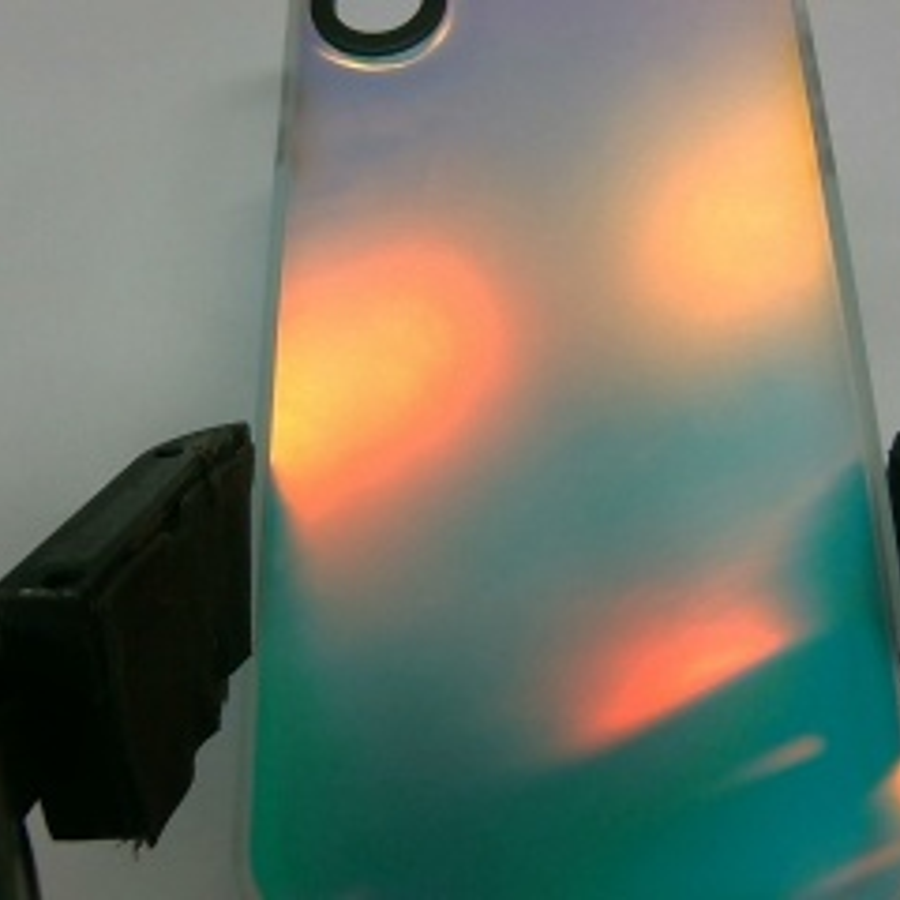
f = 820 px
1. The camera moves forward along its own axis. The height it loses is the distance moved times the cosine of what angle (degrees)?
20
